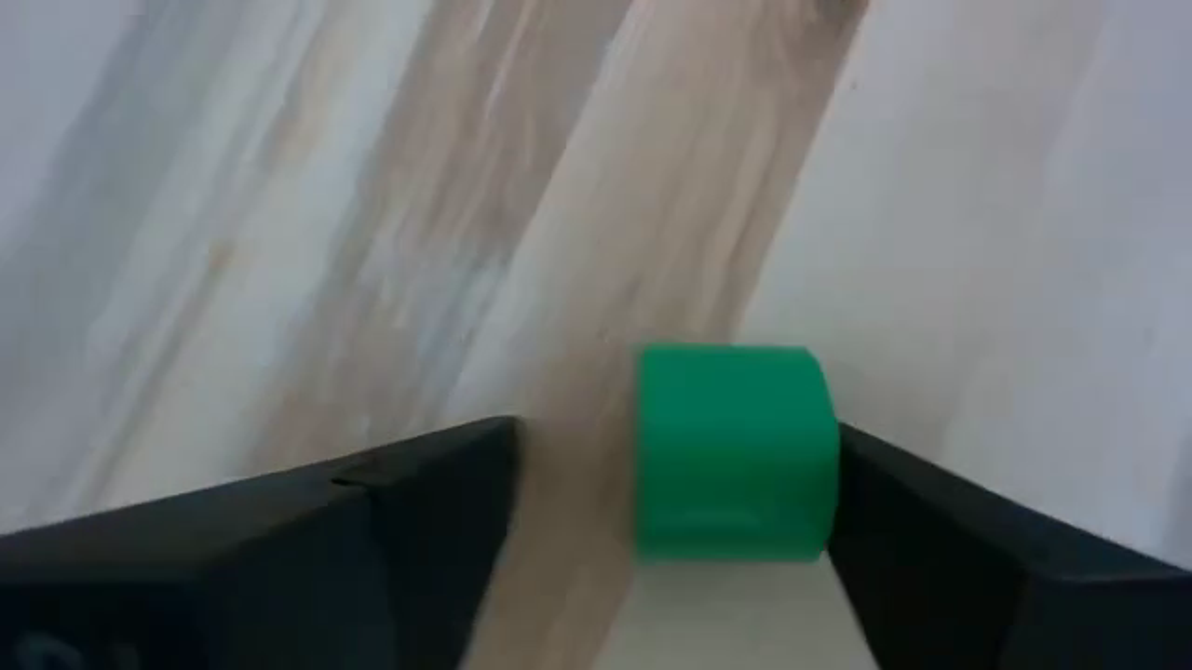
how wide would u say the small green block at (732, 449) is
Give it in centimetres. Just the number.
3.1
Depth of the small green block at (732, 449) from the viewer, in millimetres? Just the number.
90
